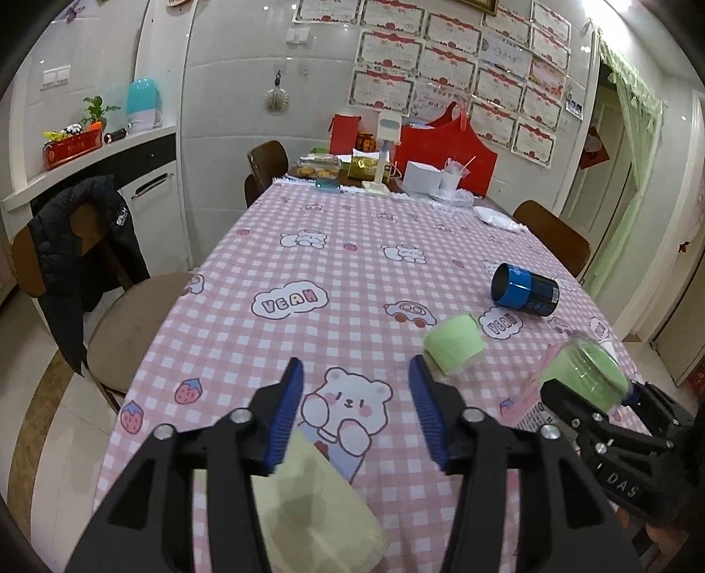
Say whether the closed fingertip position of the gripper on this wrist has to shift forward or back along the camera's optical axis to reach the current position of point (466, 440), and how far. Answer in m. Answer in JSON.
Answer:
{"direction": "back", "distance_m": 0.062}

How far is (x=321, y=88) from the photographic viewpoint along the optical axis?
2.999 ft

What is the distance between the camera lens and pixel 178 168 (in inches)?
41.97

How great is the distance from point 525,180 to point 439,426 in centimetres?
153.2

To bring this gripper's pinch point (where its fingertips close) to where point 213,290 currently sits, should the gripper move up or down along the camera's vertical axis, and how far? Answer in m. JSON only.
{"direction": "up", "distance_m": 0.040}

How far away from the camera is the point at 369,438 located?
20.7 cm

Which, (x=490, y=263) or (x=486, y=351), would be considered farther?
(x=490, y=263)

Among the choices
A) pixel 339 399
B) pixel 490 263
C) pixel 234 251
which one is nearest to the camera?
pixel 339 399

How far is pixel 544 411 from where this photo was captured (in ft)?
0.437

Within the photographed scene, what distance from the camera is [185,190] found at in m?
1.167

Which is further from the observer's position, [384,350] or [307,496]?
[384,350]

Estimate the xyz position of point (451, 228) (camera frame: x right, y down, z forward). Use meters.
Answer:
(0.233, -0.159, 0.613)

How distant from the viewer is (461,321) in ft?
0.835

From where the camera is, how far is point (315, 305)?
32.5cm

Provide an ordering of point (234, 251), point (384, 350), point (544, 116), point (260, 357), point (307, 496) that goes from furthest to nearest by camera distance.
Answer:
point (544, 116), point (234, 251), point (384, 350), point (260, 357), point (307, 496)

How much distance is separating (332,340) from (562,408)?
0.227 meters

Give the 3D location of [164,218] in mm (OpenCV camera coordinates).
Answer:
(-937, -376, 1061)

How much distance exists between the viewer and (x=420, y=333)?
12.53 inches

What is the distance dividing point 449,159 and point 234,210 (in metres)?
1.054

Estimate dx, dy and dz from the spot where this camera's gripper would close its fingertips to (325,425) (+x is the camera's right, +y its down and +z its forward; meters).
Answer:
(-0.024, 0.075, 0.080)

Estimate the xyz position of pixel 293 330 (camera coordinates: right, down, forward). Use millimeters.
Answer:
(-66, 38, 287)

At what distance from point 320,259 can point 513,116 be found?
4.193 feet

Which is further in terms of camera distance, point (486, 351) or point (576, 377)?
point (486, 351)

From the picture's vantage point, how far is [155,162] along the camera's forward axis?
0.870 m

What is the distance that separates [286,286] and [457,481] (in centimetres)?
29.4

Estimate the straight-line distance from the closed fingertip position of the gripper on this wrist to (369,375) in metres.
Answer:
0.137

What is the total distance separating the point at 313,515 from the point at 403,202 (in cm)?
70.6
